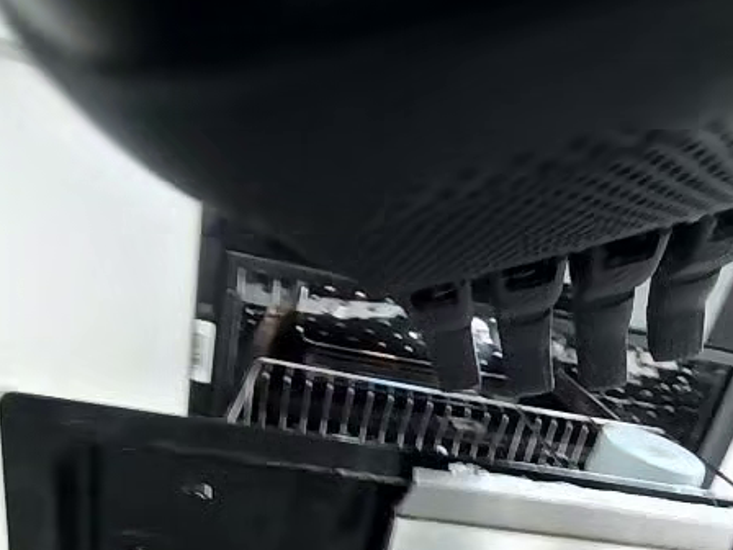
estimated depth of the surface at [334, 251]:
0.077 meters
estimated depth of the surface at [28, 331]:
0.497 meters
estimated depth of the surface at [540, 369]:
0.150 meters
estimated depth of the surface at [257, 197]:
0.066 meters
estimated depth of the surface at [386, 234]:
0.075 meters
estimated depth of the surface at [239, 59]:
0.051 meters
